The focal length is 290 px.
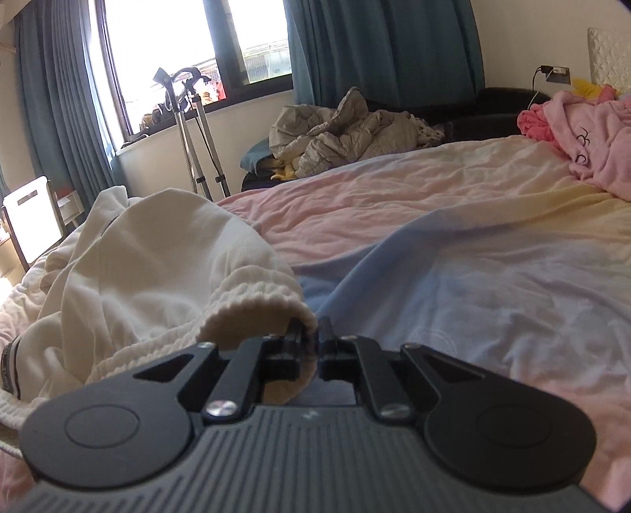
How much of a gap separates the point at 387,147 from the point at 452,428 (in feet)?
3.848

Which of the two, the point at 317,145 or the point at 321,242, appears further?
the point at 317,145

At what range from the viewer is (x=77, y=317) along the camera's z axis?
6.58 inches

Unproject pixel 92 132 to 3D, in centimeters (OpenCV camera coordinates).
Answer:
(-131.0, -73.3, 131.0)

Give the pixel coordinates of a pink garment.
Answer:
[592, 130]

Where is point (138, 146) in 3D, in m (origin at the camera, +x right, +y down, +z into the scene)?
(-1.043, -0.650, 1.496)

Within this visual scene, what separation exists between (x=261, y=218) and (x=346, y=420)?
16.77 inches

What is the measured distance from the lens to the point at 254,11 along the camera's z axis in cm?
131.5

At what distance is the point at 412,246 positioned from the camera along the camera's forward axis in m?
0.295

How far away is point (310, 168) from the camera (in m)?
1.119

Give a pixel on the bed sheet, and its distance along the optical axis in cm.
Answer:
[453, 245], 29.8 cm

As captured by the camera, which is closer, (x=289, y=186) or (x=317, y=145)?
(x=289, y=186)

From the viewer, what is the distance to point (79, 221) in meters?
1.475

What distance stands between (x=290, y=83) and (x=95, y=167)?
1.301 metres

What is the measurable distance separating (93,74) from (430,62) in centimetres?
207.0

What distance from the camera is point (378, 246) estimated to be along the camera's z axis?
290 millimetres

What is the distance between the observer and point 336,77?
1.383 metres

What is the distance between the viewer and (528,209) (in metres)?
0.315

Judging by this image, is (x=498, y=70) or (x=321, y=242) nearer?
(x=321, y=242)
